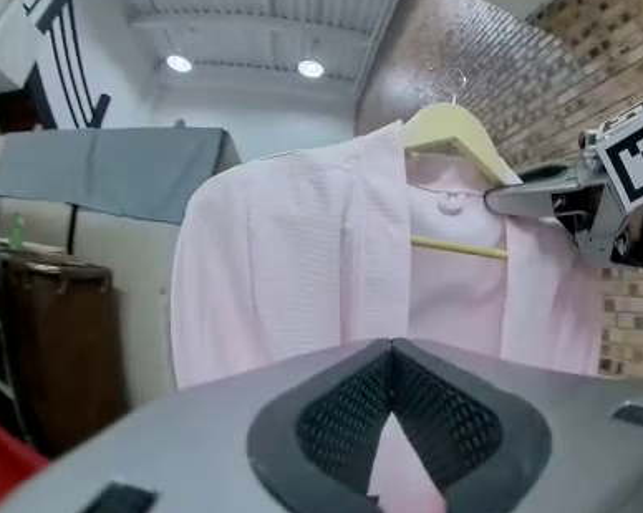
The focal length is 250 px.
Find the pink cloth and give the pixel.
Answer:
(401, 489)

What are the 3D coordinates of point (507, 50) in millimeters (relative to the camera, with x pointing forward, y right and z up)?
(920, 1096, 1279)

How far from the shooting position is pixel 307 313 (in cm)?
18.4

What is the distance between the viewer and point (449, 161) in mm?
231

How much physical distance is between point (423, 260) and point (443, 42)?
2801 millimetres

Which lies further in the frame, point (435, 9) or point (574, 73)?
point (435, 9)

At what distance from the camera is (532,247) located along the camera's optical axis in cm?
20.2

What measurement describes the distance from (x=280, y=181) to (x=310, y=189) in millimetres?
26

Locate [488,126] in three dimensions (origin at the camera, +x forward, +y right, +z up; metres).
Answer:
(1.247, 1.073, 0.851)

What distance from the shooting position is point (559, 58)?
0.59 m

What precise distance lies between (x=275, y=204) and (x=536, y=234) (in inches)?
10.51

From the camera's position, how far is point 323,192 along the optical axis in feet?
0.64

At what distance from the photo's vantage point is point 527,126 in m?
0.91

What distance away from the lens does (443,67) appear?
175.6 cm

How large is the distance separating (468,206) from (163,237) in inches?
59.04

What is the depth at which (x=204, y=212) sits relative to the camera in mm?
201

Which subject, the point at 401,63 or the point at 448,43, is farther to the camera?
the point at 401,63

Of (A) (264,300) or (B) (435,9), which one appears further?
(B) (435,9)
